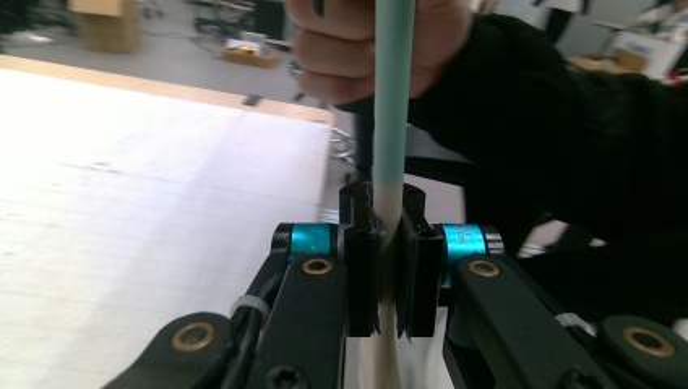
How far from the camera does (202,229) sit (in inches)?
11.12

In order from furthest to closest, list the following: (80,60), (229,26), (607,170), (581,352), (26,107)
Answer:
(229,26) > (80,60) > (26,107) > (607,170) > (581,352)

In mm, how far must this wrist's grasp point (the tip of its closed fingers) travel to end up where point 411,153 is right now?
260

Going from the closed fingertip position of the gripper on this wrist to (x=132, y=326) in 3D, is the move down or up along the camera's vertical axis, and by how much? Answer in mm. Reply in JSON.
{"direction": "down", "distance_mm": 70}

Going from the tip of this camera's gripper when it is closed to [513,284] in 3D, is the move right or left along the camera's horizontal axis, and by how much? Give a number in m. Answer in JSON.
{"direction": "right", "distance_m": 0.022}

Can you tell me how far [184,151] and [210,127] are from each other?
0.068 metres

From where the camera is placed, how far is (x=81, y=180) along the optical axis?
12.09 inches

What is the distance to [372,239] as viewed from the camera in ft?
0.249

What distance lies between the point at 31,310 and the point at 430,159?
325mm

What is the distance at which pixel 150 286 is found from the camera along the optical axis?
231 millimetres

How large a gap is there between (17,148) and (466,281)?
16.80 inches

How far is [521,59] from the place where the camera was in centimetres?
21.8

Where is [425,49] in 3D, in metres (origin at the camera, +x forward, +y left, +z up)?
(0.186, -0.043, 0.077)

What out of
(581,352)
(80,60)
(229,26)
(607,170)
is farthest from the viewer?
(229,26)

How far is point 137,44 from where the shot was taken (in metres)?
2.613

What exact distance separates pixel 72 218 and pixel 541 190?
0.365m

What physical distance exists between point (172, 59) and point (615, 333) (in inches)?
117.79

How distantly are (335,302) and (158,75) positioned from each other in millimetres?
2610

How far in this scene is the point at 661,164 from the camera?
0.835ft

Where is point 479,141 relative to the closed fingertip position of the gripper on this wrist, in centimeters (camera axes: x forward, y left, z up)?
(13.0, -8.4, 4.4)

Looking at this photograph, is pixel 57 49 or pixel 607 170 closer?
pixel 607 170

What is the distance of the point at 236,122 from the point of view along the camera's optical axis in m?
0.454

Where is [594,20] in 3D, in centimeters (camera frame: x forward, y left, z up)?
(307.8, -220.7, 153.8)

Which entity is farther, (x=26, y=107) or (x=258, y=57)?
(x=258, y=57)

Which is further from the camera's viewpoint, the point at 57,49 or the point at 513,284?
the point at 57,49

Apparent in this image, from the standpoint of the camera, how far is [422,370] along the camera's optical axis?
214mm

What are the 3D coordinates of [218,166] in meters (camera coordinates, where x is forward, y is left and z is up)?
(0.362, 0.129, 0.029)
